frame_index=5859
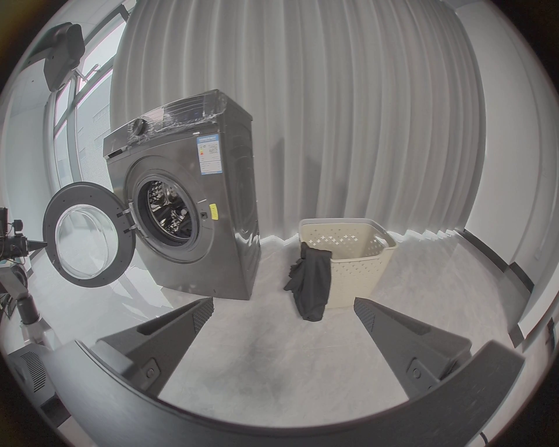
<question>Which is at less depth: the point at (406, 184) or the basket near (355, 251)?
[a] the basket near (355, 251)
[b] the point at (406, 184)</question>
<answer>a</answer>
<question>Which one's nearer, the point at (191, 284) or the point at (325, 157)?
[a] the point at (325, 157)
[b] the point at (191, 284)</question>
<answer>b</answer>
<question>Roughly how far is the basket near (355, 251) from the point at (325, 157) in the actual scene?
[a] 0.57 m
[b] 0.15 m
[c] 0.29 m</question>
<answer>a</answer>
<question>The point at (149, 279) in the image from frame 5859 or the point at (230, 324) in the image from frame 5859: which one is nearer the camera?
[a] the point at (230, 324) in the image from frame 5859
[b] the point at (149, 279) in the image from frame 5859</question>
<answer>a</answer>
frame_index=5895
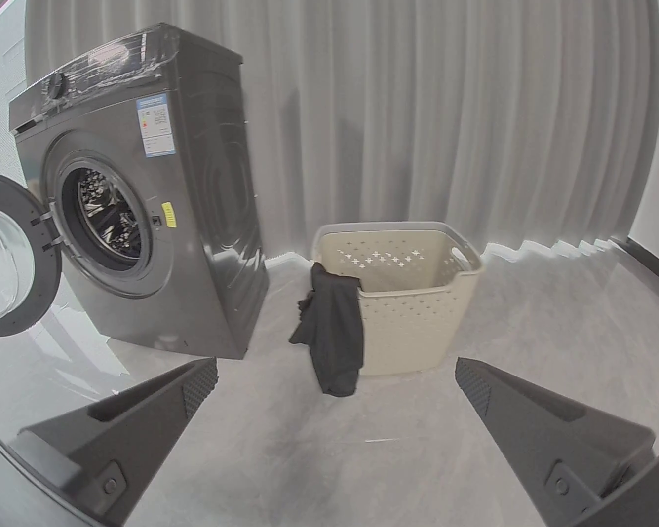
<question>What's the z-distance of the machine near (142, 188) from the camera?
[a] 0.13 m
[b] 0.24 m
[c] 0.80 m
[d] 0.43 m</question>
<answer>d</answer>
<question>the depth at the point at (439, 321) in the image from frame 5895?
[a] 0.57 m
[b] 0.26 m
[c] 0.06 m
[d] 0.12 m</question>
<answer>a</answer>
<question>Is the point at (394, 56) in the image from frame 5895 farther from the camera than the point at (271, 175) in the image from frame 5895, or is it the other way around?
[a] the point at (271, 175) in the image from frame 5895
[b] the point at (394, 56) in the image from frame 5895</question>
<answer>a</answer>
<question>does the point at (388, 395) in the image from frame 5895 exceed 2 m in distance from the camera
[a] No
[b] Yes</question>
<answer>a</answer>
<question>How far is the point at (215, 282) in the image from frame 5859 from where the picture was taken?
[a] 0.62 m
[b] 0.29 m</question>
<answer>a</answer>
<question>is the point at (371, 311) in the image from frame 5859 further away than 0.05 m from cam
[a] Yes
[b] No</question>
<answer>a</answer>
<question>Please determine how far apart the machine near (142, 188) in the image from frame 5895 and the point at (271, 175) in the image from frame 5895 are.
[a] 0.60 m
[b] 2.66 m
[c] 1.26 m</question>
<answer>a</answer>
